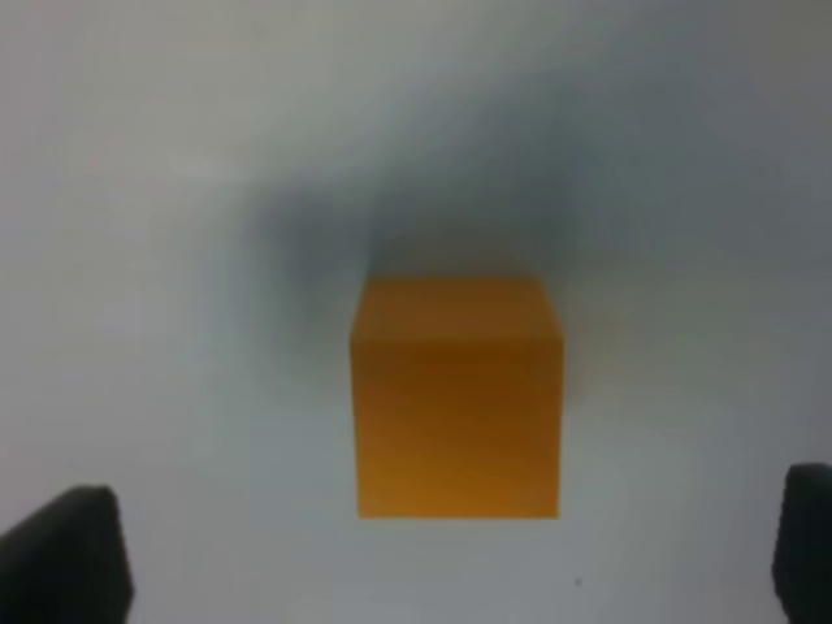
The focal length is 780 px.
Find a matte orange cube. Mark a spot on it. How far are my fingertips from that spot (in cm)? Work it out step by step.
Where the fingertips would meet: at (443, 517), depth ≈ 12.0 cm
Matte orange cube: at (456, 397), depth ≈ 14.7 cm
Forward = object depth - fingertip depth = 14.7 - 12.0 = 2.7 cm
Right of the fingertips ≈ 0.4 cm
Down from the fingertips ≈ -1.6 cm
Distance = √(forward² + right² + down²) = √(2.7² + 0.4² + (-1.6)²) = 3.2 cm
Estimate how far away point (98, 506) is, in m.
0.111
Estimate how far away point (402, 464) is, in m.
0.152
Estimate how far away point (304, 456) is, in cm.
18.9
